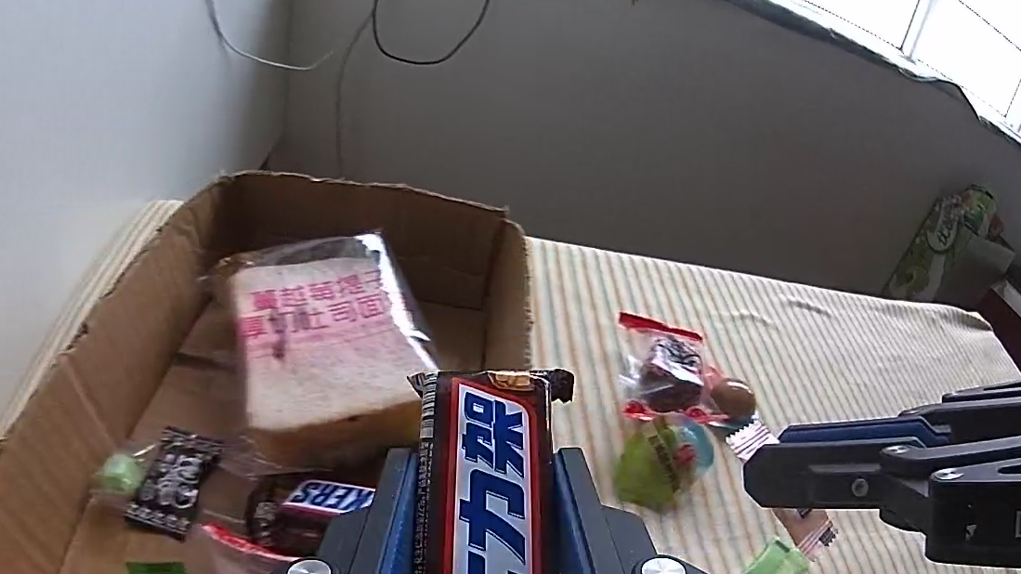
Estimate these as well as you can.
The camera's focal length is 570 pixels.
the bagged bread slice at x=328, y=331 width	77 millimeters
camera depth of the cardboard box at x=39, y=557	147 millimeters
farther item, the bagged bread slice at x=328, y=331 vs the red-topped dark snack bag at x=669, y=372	the red-topped dark snack bag
